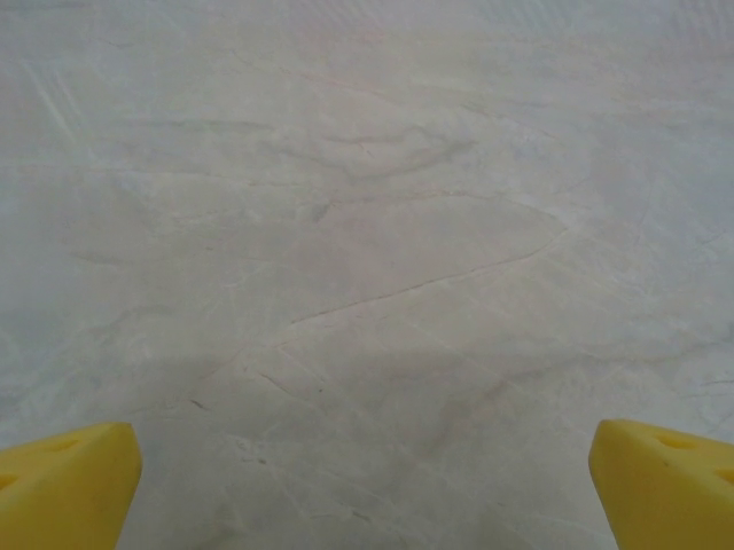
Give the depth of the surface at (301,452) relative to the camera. approximately 0.133 m
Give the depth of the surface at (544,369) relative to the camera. approximately 0.150 m
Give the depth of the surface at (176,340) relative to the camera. approximately 0.153 m
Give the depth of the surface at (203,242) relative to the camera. approximately 0.178 m
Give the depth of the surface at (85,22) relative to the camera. approximately 0.277 m
